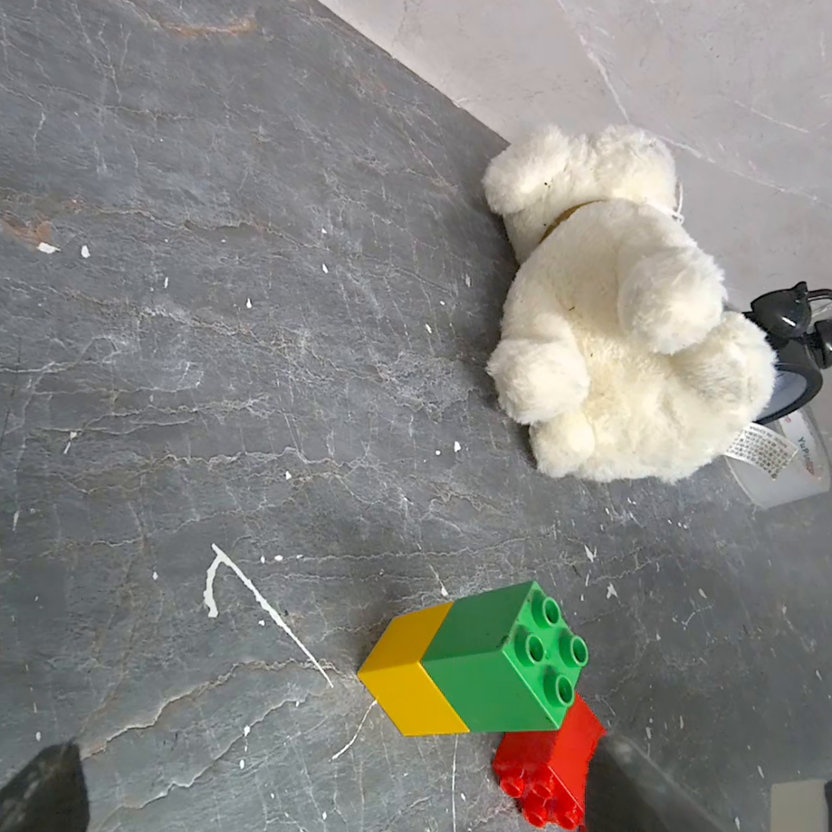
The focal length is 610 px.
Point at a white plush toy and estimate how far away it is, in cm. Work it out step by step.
Location: (629, 370)
Edge pixels: (516, 144), (687, 475)
Span in the image = sqrt((687 - 516)**2 + (475 - 144)**2) = 373 px
Real span ~ 22.6 cm
Distance from the camera = focal length * real span / span in the image = 610 * 22.6 / 373 = 37.0 cm
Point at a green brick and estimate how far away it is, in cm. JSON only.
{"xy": [509, 657], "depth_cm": 19.2}
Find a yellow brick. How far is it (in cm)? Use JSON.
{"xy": [406, 692], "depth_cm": 23.3}
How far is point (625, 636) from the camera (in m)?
0.360
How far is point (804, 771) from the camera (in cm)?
42.1
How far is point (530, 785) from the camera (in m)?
0.254
